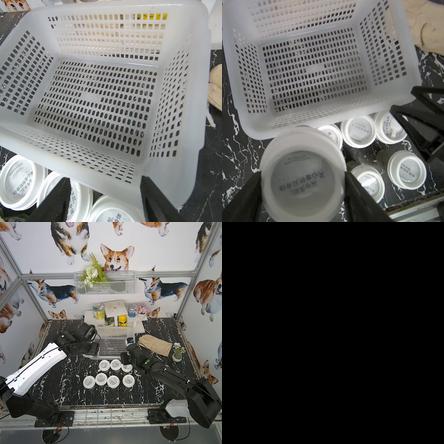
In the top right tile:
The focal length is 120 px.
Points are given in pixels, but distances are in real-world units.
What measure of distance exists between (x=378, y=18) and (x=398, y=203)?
43.4 centimetres

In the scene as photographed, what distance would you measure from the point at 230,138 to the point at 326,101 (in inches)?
10.36

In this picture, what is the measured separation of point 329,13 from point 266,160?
32.9 cm

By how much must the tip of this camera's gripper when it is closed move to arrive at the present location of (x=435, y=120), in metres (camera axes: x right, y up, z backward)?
(0.155, 0.036, -0.112)

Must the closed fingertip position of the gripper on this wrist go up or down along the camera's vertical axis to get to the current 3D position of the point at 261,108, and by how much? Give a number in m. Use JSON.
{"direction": "up", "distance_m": 0.054}

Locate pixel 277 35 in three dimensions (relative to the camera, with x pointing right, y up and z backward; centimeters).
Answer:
(-14.0, 18.1, -29.0)

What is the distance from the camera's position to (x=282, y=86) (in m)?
0.30

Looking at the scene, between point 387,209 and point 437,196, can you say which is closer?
point 387,209

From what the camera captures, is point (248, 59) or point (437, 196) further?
point (437, 196)

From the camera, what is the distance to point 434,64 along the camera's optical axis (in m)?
0.42

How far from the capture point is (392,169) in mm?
297

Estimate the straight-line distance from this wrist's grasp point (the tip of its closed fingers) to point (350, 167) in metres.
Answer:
0.24

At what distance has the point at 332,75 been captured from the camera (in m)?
0.34

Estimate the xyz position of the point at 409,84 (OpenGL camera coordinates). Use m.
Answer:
(0.143, 0.050, -0.284)

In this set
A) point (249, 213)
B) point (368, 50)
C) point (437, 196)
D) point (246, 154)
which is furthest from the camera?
point (437, 196)

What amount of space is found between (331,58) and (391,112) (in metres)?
0.20

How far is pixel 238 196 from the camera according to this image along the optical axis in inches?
2.32

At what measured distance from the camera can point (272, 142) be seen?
0.08 meters

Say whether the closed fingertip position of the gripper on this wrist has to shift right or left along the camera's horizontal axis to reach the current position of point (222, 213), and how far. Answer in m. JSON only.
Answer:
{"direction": "left", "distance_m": 0.029}

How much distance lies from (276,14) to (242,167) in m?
0.35

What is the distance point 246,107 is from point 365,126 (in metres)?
0.24

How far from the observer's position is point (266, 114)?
0.26m

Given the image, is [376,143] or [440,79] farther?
[440,79]

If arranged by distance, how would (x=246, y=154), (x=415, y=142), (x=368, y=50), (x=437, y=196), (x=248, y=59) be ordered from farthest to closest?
(x=437, y=196) → (x=368, y=50) → (x=246, y=154) → (x=248, y=59) → (x=415, y=142)

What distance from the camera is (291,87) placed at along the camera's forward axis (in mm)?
304

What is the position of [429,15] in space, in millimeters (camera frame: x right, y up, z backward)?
(256, 246, -408)

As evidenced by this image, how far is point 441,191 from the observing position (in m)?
0.41
